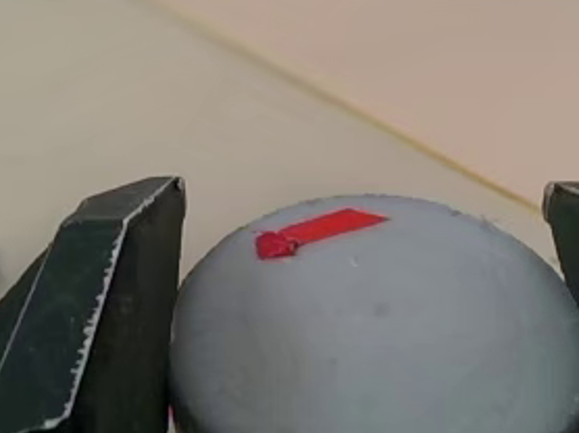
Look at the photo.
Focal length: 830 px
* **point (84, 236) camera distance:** 0.077 meters.
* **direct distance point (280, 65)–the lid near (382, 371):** 0.418 meters.
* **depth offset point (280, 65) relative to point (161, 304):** 0.398 meters.
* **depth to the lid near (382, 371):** 0.083 meters.
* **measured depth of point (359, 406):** 0.080 meters.
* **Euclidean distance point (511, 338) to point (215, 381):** 0.030 meters.
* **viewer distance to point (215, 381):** 0.084 meters.
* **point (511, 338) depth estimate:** 0.085 meters.
